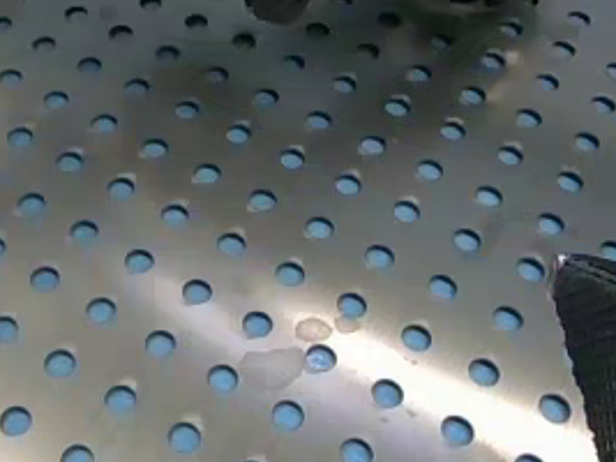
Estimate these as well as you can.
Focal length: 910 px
**Now find how far point (464,370) is from point (291,42). Measure in inches. Round it.**
4 inches

**the depth at point (38,195)? Measure in inches. Round it.**
9 inches

**Distance of point (464,370) from the lens? Measure in inches. Round it.**
9 inches

**Between point (68,40) and point (38,195), what's the distance? Measure in inches. Round it.**
2 inches

**What's the distance from my viewpoint to point (68,40)? Measure in inches. Round it.**
10 inches

**Estimate the distance between the camera and point (28,49). Measure in inches. Round it.**
10 inches

**How far back from the lens is point (584,128)? Measure in inches. Round it.**
10 inches

